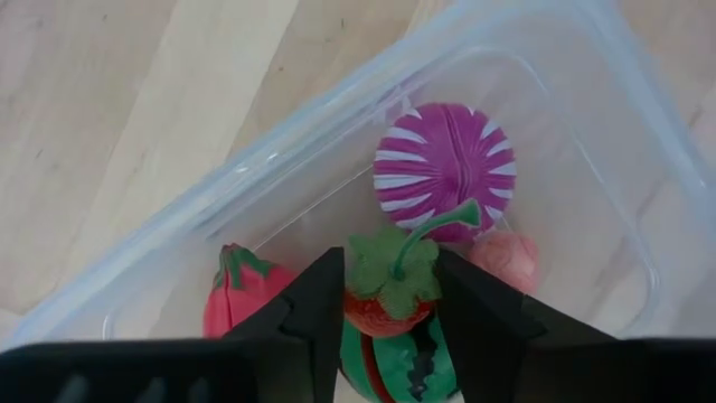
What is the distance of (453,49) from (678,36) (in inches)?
4.13

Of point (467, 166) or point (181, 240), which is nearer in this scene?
point (467, 166)

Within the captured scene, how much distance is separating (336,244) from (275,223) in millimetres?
30

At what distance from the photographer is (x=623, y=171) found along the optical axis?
17.2cm

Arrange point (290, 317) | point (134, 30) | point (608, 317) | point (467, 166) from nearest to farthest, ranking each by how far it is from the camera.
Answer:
point (290, 317)
point (467, 166)
point (134, 30)
point (608, 317)

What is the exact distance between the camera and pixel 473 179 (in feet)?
0.412

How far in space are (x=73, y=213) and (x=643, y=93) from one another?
27.1 cm

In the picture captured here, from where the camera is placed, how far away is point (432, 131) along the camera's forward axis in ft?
0.415

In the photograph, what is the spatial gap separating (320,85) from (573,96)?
117 mm

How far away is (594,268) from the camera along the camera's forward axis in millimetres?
176

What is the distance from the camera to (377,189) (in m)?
0.137

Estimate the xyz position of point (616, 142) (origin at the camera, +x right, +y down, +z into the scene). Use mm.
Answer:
(121, -30, 170)

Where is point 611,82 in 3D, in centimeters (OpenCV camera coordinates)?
(11.6, -5.7, 16.6)

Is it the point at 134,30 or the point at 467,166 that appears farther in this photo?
the point at 134,30

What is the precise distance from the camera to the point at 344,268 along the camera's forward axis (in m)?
0.092

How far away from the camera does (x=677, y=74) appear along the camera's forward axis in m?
0.167

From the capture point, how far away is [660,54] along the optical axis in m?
0.166

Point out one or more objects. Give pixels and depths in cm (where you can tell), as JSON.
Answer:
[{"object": "clear tupperware", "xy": [280, 178]}, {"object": "toy strawberry", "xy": [387, 293], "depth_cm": 9.8}, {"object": "purple ball", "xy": [445, 157], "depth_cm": 12.5}]
